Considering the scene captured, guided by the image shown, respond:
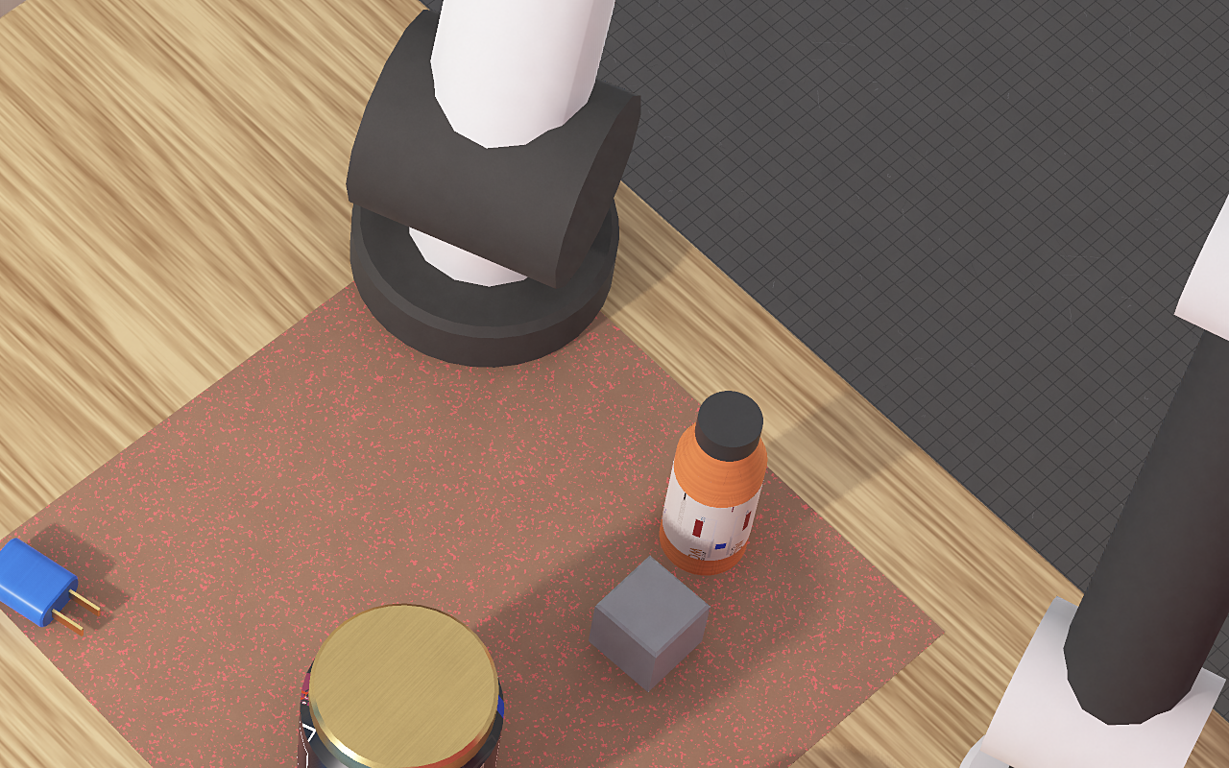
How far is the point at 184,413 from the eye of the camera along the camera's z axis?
1.825 meters

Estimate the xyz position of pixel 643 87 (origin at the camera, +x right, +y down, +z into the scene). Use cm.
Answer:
(2.3, -23.1, 294.8)

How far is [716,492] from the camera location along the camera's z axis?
1.739 m

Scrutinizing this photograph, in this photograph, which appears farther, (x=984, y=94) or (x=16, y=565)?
(x=984, y=94)

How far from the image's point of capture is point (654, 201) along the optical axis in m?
2.894

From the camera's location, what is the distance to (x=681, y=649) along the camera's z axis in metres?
1.765

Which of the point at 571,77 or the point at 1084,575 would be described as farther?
the point at 1084,575

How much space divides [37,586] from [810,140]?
1290 mm

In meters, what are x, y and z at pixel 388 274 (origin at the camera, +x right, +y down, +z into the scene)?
(-0.110, -0.053, 1.836)

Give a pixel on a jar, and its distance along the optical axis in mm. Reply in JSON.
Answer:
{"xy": [400, 694], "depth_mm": 1637}

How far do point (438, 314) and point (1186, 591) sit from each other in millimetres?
440

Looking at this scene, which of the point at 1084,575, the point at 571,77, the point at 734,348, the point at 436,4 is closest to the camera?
the point at 571,77

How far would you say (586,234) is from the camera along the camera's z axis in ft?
5.950

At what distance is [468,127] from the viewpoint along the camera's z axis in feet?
5.751

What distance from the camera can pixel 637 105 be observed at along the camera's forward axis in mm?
1802

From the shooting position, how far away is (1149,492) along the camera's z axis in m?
1.534

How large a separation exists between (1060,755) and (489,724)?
24.5 centimetres

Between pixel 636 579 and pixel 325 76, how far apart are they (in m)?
0.344

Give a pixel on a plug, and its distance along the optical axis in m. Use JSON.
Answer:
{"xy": [38, 586], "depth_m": 1.751}
